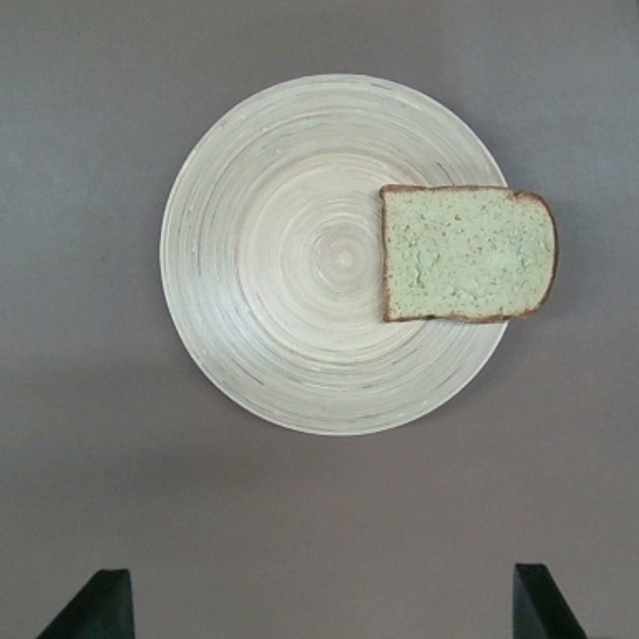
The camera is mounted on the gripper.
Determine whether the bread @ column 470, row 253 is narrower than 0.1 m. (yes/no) no
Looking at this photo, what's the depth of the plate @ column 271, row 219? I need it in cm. 55.8 cm from the camera.
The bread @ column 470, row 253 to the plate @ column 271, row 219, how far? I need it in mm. They're about 174 mm apart.
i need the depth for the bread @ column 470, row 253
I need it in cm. Estimated at 52.3 cm.
